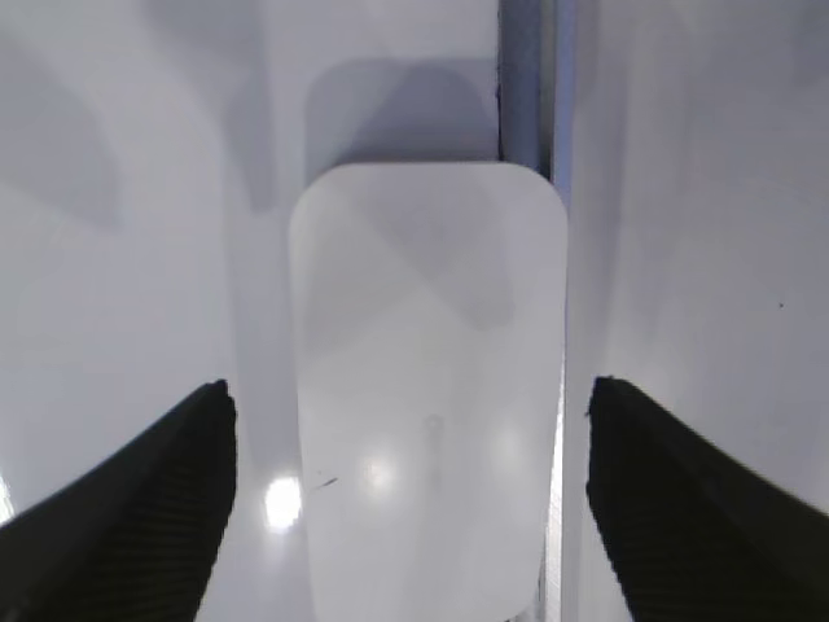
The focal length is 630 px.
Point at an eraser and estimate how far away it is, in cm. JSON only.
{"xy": [428, 388], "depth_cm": 14.9}
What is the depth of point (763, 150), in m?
0.181
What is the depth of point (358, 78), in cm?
15.6
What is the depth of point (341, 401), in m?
0.148
